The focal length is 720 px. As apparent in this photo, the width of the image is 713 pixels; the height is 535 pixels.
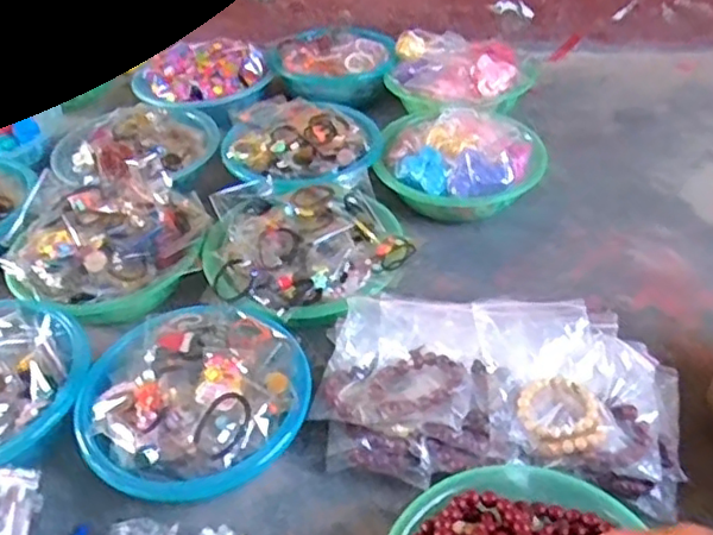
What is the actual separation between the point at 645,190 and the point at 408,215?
36.0 centimetres

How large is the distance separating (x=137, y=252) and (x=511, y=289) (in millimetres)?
466

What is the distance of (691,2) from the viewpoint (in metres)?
1.363

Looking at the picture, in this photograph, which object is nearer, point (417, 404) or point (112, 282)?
point (417, 404)

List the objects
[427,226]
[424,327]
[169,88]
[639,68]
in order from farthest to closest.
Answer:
[639,68]
[169,88]
[427,226]
[424,327]

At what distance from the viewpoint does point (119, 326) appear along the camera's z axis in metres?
0.877

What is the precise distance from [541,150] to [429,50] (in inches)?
12.18

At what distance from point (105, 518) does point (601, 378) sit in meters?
0.505

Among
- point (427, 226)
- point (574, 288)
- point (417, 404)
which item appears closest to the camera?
point (417, 404)

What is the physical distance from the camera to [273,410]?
0.702 m

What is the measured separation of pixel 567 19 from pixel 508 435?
0.997 meters

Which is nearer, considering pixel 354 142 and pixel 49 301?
pixel 49 301

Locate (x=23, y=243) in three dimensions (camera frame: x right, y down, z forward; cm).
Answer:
(-40.9, -3.0, 88.5)

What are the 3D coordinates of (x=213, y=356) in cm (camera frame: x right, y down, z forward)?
(-14.4, 8.9, 72.6)

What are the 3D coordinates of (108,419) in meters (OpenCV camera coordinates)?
(-0.235, 0.144, 0.685)

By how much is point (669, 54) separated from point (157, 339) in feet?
3.756

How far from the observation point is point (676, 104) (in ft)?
4.089

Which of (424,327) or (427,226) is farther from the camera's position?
(427,226)

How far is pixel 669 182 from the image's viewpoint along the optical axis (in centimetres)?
107.2

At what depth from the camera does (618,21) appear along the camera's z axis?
1407 millimetres

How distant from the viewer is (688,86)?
128.7cm

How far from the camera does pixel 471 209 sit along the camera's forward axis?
971mm

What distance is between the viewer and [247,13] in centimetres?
140.2
